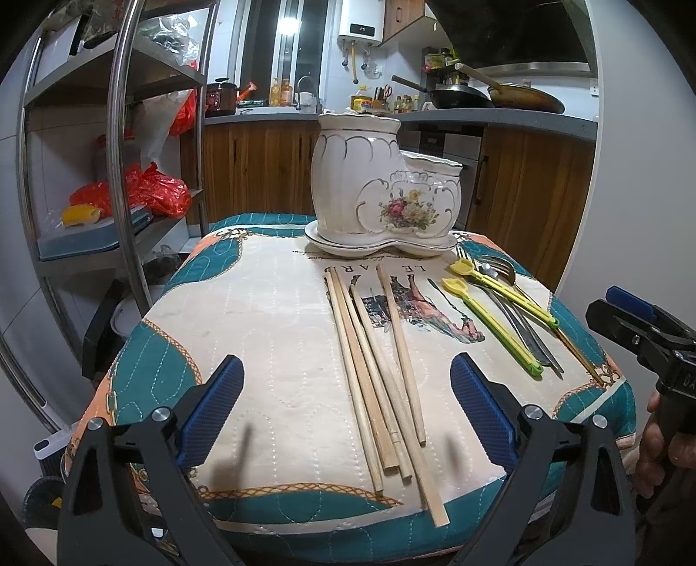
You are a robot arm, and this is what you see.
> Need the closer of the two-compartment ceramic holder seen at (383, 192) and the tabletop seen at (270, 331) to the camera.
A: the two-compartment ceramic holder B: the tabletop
B
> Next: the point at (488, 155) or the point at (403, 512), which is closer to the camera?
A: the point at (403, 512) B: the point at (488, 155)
A
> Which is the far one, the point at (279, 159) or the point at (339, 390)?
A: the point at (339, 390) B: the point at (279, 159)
B
